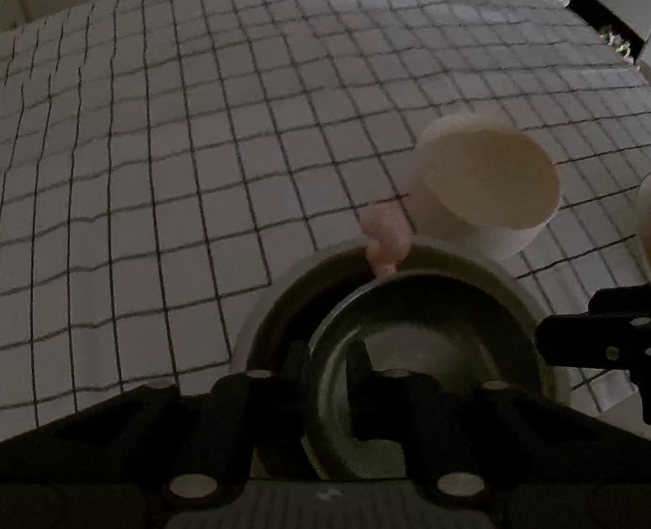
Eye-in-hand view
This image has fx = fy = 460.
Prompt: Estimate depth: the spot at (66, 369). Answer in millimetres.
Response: 276 mm

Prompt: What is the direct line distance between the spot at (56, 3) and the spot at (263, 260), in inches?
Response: 47.3 in

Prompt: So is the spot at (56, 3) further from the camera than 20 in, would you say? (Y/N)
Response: Y

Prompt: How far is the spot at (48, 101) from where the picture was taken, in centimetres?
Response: 40.6 cm

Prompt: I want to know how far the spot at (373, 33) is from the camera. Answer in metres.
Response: 0.471 m

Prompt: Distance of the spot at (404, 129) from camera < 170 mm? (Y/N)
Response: N

